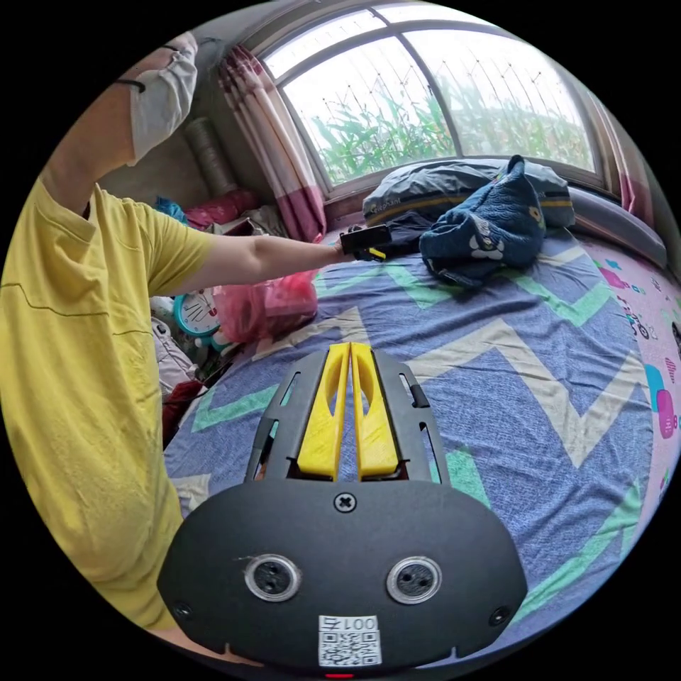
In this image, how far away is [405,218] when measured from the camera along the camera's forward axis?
625 millimetres

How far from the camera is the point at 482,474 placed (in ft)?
0.527

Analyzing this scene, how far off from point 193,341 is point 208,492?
617 millimetres

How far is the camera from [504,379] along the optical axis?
0.219 m

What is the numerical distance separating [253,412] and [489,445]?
1.273ft

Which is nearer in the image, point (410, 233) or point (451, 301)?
point (451, 301)

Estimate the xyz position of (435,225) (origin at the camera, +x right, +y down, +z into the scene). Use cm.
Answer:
(24.1, -31.9, 43.2)

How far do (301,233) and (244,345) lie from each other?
117.6 centimetres

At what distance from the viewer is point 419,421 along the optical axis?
0.072 meters

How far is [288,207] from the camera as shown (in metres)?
1.261

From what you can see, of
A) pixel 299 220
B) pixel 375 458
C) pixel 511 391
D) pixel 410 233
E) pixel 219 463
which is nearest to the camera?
pixel 375 458

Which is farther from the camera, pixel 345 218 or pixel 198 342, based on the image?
pixel 345 218

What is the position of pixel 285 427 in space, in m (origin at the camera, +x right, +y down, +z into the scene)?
(-0.022, 0.030, 0.071)

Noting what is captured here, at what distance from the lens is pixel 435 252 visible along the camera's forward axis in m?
0.397

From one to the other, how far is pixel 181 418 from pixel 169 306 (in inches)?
18.79

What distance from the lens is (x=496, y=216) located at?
1.075 ft

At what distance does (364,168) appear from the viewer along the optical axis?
1265 millimetres

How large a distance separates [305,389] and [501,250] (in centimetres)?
47.1

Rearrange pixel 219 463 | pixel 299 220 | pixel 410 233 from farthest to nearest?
1. pixel 299 220
2. pixel 410 233
3. pixel 219 463

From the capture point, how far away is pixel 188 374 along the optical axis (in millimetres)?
540

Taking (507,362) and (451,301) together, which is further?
(451,301)

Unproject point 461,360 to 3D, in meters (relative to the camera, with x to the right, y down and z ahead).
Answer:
(0.179, 0.017, 0.270)

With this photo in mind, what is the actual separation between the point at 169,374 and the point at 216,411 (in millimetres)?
293
